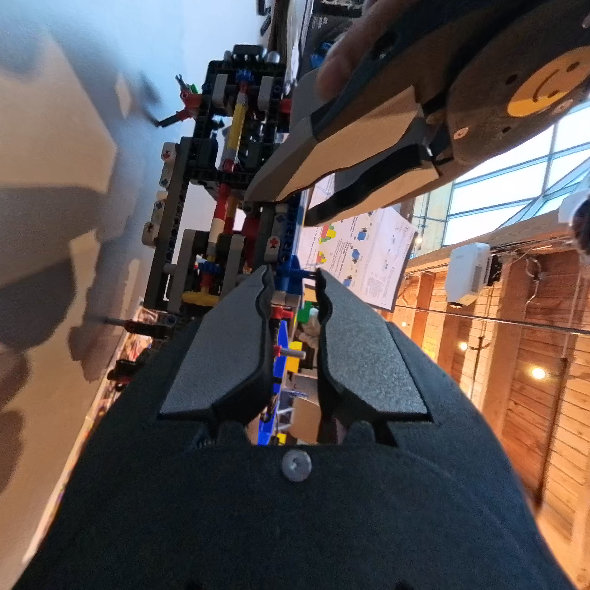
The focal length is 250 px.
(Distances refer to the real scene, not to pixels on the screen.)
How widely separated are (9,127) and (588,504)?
11.160ft

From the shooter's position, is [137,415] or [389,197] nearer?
[137,415]

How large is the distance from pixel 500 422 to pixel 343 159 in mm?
4243

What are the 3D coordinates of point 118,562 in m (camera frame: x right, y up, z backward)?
(-0.027, -0.041, -0.038)

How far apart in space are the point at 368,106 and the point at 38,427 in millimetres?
226

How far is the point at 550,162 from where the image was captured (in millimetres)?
4890

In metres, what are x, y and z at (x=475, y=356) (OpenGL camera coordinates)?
(2.770, -0.945, -3.798)

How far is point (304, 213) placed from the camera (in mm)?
170

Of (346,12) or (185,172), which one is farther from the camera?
(346,12)

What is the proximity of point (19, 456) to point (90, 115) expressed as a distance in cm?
18.2

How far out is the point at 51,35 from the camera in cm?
10.9

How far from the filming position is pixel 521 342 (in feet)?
10.015

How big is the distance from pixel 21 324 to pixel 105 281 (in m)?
0.050

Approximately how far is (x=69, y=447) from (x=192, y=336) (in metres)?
0.150

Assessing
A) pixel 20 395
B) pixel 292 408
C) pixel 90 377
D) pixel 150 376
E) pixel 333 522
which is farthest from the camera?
pixel 292 408

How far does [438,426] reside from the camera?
0.199 feet

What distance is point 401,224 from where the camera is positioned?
0.760 metres

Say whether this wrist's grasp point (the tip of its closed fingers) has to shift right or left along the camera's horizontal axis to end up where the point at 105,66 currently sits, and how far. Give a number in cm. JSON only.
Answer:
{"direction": "left", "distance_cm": 10.3}

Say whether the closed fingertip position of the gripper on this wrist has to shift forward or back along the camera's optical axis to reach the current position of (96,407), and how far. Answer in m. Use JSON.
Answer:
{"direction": "forward", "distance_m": 0.020}

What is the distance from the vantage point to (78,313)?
146mm

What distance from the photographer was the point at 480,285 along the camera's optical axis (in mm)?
2896

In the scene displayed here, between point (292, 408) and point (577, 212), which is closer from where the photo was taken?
point (577, 212)

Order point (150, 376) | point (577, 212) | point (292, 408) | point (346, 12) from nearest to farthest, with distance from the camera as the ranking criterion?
point (150, 376) → point (577, 212) → point (346, 12) → point (292, 408)

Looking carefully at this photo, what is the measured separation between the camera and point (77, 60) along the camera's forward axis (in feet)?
0.398

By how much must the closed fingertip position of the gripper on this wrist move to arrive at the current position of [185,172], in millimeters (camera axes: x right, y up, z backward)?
(-72, 67, -11)

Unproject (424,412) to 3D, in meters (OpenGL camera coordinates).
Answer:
(0.033, -0.030, -0.064)

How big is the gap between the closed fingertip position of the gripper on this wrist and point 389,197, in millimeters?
82
